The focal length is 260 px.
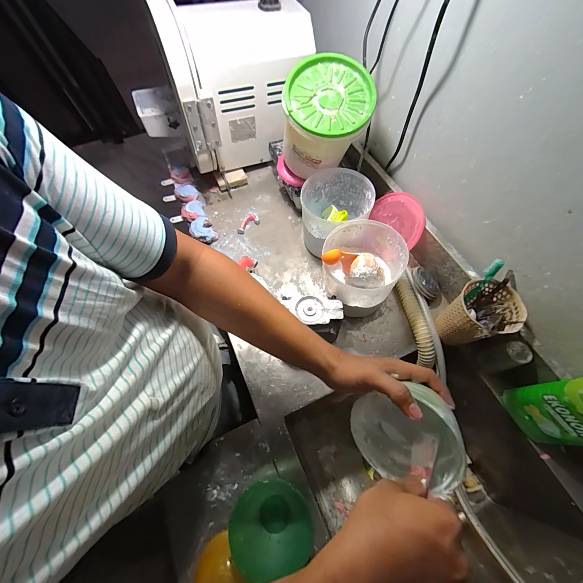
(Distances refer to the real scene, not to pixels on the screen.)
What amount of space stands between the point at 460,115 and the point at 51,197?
1.952ft

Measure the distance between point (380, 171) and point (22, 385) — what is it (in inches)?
28.69

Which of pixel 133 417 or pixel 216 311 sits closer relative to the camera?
pixel 133 417

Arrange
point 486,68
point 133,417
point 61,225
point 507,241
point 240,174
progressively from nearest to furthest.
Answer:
1. point 61,225
2. point 133,417
3. point 486,68
4. point 507,241
5. point 240,174

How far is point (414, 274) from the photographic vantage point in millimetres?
589

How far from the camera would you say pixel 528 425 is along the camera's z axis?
18.30 inches

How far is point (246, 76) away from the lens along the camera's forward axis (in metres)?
0.588

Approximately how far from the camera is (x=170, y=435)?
1.042 feet

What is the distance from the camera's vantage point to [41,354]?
0.198m

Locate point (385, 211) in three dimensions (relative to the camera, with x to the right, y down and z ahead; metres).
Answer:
(0.230, -0.196, 0.640)

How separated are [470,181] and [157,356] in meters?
0.591

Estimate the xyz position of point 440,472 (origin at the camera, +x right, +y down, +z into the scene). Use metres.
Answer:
(0.180, 0.219, 0.315)

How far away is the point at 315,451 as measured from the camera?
28.77 inches

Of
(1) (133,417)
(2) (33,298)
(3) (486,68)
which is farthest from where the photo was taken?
(3) (486,68)

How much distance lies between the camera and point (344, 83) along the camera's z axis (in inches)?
20.09

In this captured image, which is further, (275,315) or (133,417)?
(275,315)

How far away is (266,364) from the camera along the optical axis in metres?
0.560

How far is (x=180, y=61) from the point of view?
50.9 centimetres

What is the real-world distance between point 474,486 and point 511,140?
0.766m

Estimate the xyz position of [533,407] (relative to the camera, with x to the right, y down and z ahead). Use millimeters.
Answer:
(413, 199, 445)

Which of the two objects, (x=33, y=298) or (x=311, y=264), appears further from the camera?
(x=311, y=264)

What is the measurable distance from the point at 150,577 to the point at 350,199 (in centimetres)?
102.5

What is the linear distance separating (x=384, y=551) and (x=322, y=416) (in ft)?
2.040
